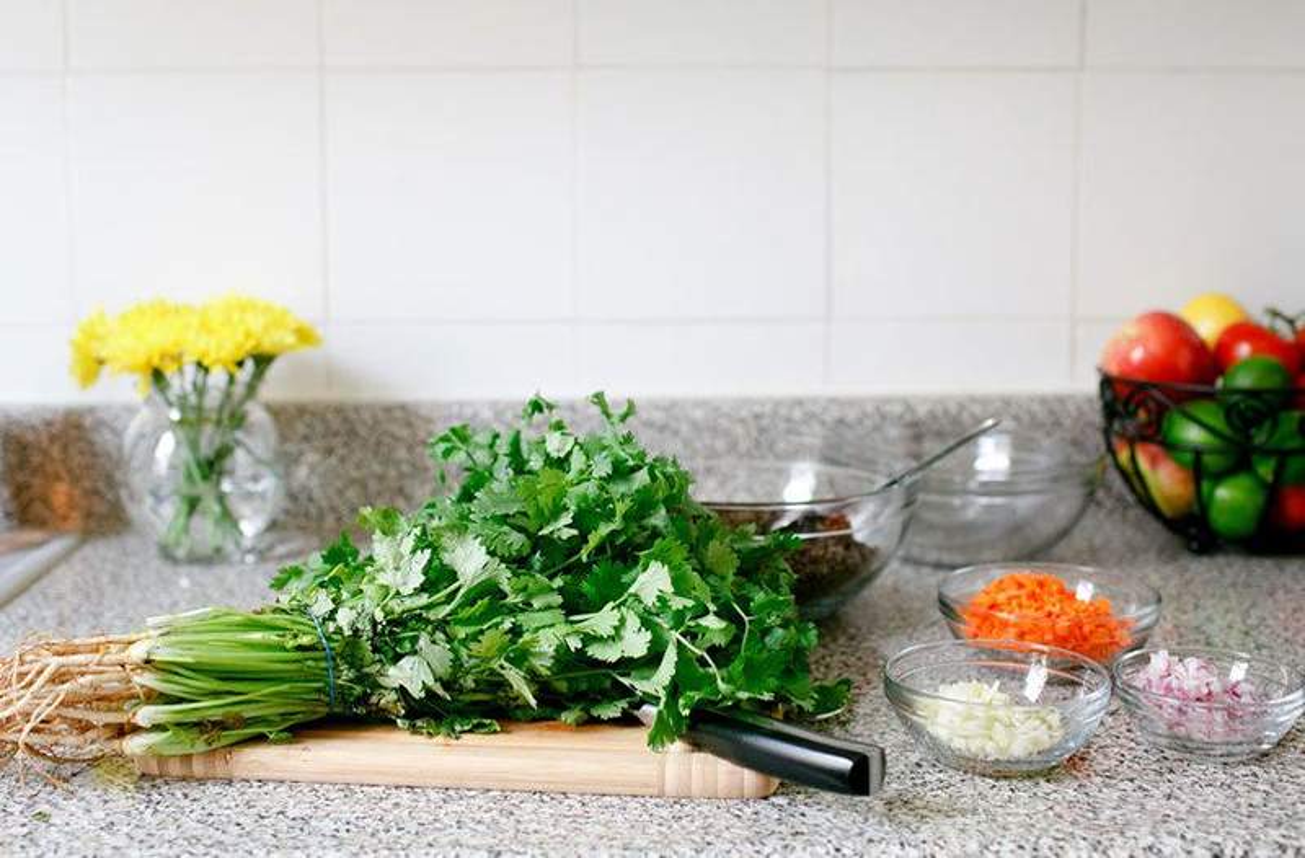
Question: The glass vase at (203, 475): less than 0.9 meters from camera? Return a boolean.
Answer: False

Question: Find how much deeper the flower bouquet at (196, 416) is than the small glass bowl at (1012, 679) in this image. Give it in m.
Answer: Approx. 0.25 meters

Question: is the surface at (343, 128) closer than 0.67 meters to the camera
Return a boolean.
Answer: False

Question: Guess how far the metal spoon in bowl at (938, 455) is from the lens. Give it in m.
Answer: Approx. 1.33 meters

